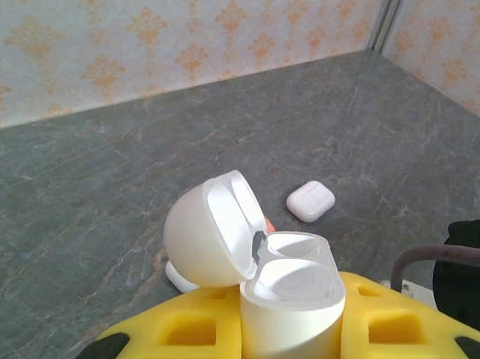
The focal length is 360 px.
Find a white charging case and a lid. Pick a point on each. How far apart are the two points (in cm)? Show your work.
White charging case: pixel (291, 308), depth ≈ 6.3 cm
Lid: pixel (211, 232), depth ≈ 6.4 cm
Difference in the image plane ≈ 1.9 cm
Depth difference = 6.4 - 6.3 = 0.1 cm
Straight-line distance = sqrt(difference in the image plane^2 + depth difference^2) = sqrt(1.9^2 + 0.1^2) = 1.9 cm
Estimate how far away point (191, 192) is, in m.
0.07
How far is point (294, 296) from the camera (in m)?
0.07
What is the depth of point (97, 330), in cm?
30.7
